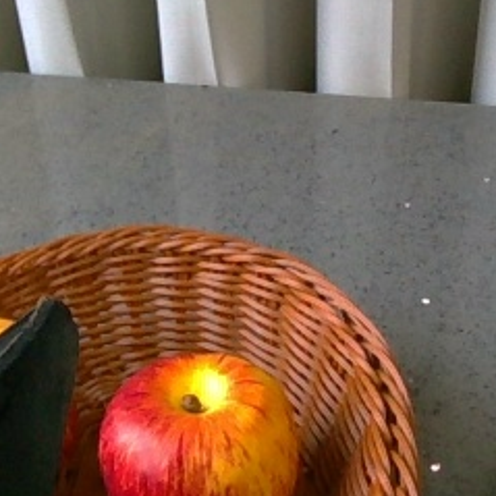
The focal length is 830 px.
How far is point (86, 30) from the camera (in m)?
0.699
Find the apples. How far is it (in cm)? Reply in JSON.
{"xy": [200, 457], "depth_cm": 28.3}
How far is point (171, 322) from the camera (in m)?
0.409
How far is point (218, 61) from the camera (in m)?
0.687
